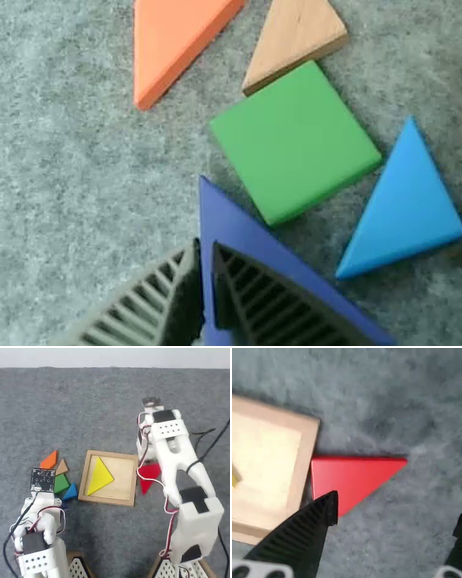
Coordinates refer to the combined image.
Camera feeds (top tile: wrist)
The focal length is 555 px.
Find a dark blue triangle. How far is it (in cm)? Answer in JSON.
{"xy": [239, 230], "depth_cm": 14.4}
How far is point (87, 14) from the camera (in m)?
0.18
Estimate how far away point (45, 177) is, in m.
0.17
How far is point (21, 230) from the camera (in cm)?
16.4
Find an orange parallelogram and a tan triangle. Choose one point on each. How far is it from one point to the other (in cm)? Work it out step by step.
Orange parallelogram: at (188, 0), depth ≈ 17.2 cm
Tan triangle: at (293, 26), depth ≈ 16.2 cm
Difference in the image plane ≈ 3.3 cm
Depth difference = 17.2 − 16.2 = 1.0 cm
Straight-line distance = √(difference in the image plane² + depth difference²) = √(3.3² + 1.0²) = 3.4 cm
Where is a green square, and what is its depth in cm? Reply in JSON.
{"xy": [293, 142], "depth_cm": 14.9}
